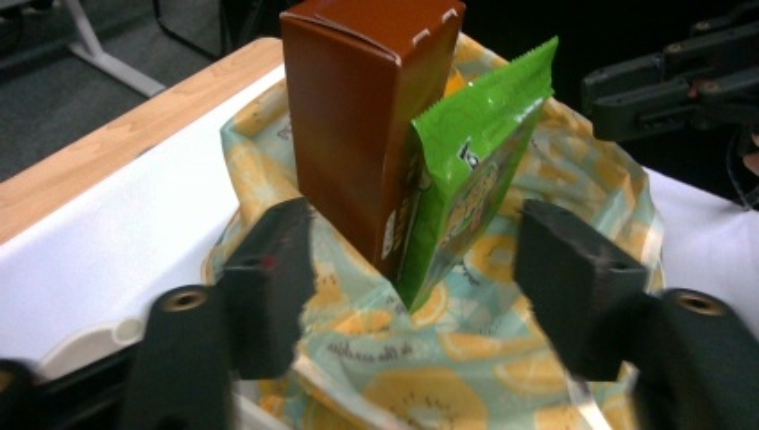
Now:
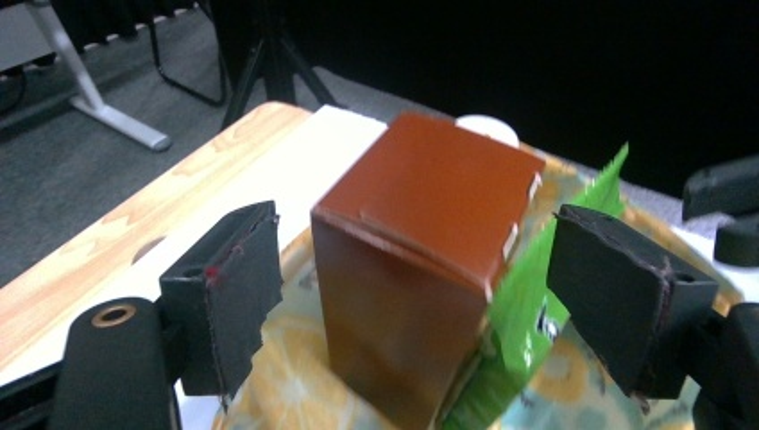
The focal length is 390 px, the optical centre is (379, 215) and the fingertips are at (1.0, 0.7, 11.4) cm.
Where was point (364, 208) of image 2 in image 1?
[317, 11]
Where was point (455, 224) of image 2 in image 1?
[382, 24]
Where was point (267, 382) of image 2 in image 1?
[246, 184]
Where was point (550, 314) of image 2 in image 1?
[472, 150]
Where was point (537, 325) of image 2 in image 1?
[460, 154]
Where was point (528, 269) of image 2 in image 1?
[454, 107]
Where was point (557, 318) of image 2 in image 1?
[478, 154]
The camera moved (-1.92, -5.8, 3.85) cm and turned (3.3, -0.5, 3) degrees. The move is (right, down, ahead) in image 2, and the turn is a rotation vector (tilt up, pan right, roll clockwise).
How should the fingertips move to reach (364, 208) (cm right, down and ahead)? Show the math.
Same point in image 1: (317, 11)
Lens distortion: small
Without the rotation = (317, 11) rotated by (-3.3, 0.5, -3) degrees = (312, 42)
Shift in y = 42 - 208 = -166 px
Pixels from centre = 42 - 215 = -173 px
Depth = (focal length · move down - pixels from centre · move ahead) / shift = (390 · (-5.8) - (-173) · 3.85) / (-166) = (-2262 - (-666.05)) / (-166) = -1595.95 / (-166) = 9.6 cm
Right of the camera = (x - centre x) · depth / focal length = (364 - 379) · 9.6 / 390 = -0.4 cm
Down from the camera = (y - centre y) · depth / focal length = (208 - 215) · 9.6 / 390 = -0.2 cm
From the fingertips = (right, down, depth) - fingertips = (-0.4, -0.2, 9.6) - (1.0, 0.7, 11.4) = (-1.4, -0.9, -1.8) cm
Would the fingertips close on that exact spot? maybe
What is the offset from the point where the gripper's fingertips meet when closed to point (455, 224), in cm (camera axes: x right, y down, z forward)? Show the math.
Same point in image 1: (382, 24)
Lens distortion: small
Without the rotation = (382, 24) rotated by (-3.3, 0.5, -3) degrees = (376, 51)
Shift in y = 51 - 224 = -173 px
Pixels from centre = 51 - 215 = -164 px
Depth = (focal length · move down - pixels from centre · move ahead) / shift = (390 · (-5.8) - (-164) · 3.85) / (-173) = (-2262 - (-631.4)) / (-173) = -1630.6 / (-173) = 9.4 cm
Right of the camera = (x - centre x) · depth / focal length = (455 - 379) · 9.4 / 390 = 1.8 cm
Down from the camera = (y - centre y) · depth / focal length = (224 - 215) · 9.4 / 390 = 0.2 cm
From the fingertips = (right, down, depth) - fingertips = (1.8, 0.2, 9.4) - (1.0, 0.7, 11.4) = (0.8, -0.5, -2.0) cm
Would the fingertips close on that exact spot? maybe
